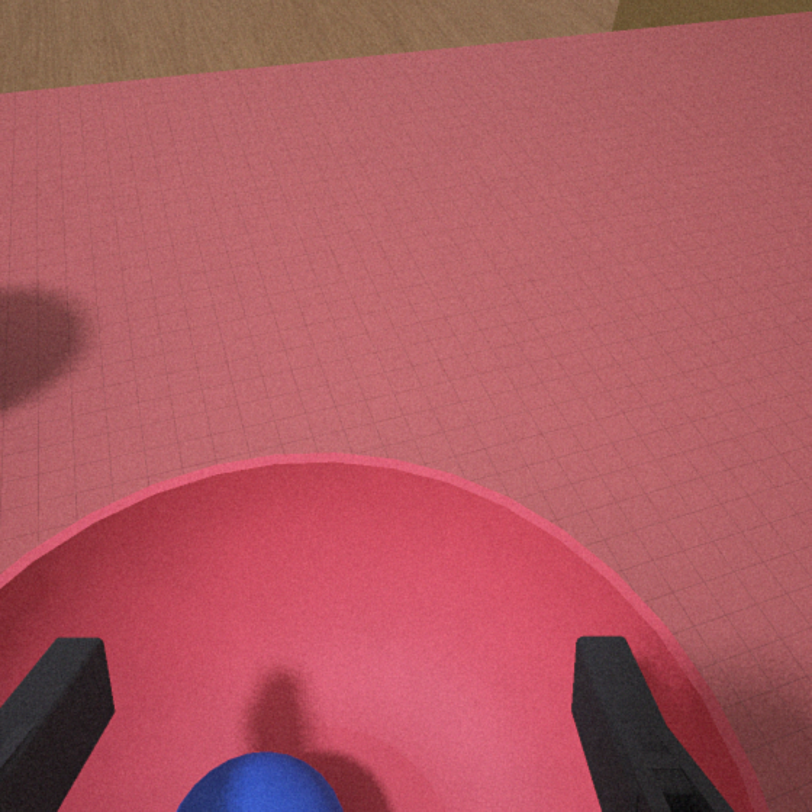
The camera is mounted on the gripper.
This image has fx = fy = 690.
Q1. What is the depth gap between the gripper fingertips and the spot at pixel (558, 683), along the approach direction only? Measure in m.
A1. around 0.040 metres

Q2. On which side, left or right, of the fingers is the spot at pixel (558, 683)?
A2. right

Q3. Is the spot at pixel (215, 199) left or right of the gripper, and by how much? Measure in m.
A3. 0.088 metres left

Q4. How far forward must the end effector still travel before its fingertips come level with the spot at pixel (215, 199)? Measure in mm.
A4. around 254 millimetres

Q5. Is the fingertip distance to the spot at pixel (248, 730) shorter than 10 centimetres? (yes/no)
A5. yes

